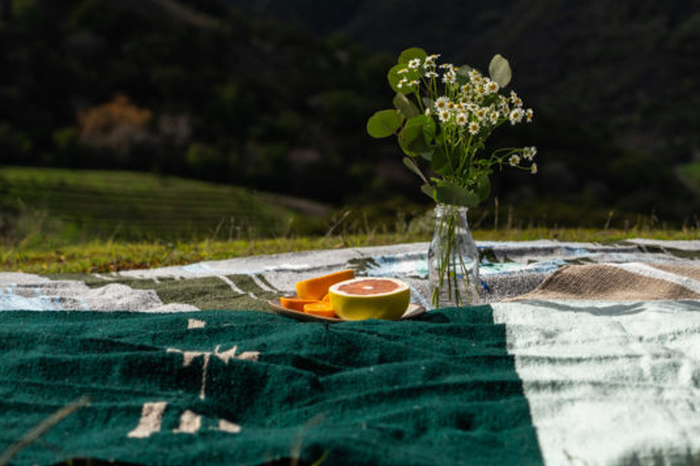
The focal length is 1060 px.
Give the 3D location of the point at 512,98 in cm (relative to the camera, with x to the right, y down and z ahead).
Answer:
(67, -56, 434)

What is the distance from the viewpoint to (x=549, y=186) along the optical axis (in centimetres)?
5220

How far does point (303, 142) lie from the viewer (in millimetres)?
54182

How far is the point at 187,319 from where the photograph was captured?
433 centimetres

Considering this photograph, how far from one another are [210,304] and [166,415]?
186cm

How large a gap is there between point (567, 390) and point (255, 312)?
1495 mm

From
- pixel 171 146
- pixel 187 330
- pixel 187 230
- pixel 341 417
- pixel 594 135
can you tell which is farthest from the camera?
pixel 594 135

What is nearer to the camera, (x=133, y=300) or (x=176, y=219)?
(x=133, y=300)

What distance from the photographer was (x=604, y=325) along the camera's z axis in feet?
13.9

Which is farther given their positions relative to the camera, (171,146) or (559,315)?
(171,146)

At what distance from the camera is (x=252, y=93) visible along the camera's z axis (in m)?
57.6

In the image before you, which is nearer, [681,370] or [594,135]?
[681,370]

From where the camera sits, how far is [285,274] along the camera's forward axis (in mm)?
5948

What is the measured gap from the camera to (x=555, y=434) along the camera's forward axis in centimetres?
321

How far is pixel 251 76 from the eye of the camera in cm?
6047

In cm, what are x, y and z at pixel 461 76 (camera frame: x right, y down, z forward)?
(47, -66, 442)

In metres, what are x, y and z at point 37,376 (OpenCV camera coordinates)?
(-1.07, 0.49, 3.74)

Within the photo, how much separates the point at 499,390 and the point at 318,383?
0.62 metres

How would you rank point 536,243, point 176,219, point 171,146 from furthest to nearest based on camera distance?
point 171,146 → point 176,219 → point 536,243

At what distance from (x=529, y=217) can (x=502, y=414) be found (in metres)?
7.12

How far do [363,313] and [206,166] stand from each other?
1821 inches

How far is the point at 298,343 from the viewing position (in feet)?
12.9

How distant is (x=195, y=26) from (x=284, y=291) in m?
59.1
